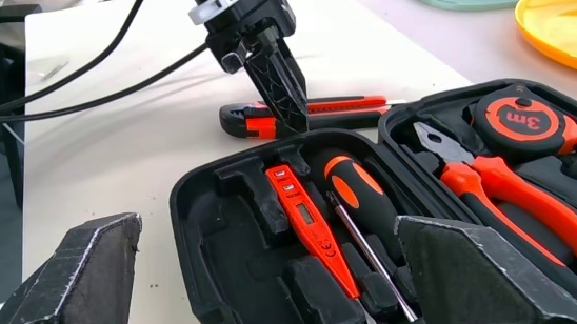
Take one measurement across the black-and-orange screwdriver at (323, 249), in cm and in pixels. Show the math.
Physical span ≈ 1.5 cm
Edges: (314, 255), (336, 242)
Span in the image = √((336 − 314)² + (255 − 242)²) = 26 px
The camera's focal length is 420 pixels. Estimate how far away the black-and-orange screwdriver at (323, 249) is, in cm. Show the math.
Distance from the camera = focal length × physical span / span in the image = 420 × 1.5 / 26 = 24.2 cm
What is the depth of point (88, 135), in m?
0.357
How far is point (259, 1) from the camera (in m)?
0.271
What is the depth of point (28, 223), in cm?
29.3
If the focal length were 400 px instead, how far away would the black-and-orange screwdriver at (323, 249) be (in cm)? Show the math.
Distance from the camera = focal length × physical span / span in the image = 400 × 1.5 / 26 = 23.1 cm
